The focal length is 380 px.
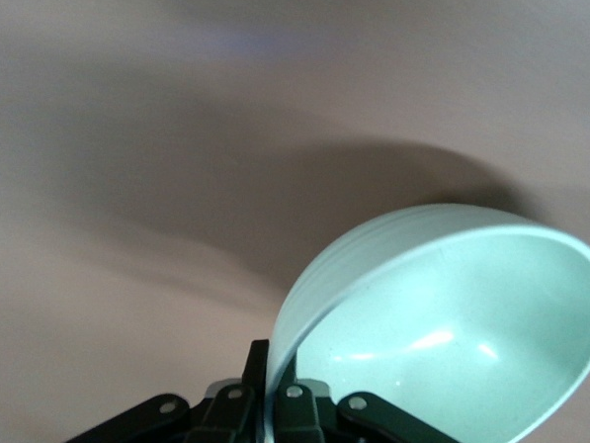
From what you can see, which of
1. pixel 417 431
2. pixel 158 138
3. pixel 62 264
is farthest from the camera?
pixel 62 264

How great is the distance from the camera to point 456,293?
181 millimetres

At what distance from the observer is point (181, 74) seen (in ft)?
0.518

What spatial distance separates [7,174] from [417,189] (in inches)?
8.88

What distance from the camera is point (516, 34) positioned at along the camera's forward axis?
0.121 m

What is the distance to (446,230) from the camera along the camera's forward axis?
0.121 m

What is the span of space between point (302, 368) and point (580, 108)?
151 millimetres

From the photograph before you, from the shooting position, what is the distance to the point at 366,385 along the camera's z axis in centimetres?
19.2

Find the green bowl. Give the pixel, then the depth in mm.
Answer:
(456,318), 187 mm

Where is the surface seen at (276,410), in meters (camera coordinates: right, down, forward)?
(-0.005, 0.054, 0.110)

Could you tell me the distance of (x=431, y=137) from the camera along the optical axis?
14.9 cm

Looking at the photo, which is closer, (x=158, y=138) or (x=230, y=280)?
(x=158, y=138)

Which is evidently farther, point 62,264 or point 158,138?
point 62,264

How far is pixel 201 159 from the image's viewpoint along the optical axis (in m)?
0.182

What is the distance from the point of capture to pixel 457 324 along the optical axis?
18.8 cm

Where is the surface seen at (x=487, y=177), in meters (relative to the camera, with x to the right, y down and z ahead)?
(0.078, -0.018, 0.153)

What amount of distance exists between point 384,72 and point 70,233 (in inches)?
8.27

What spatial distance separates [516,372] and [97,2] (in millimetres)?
240
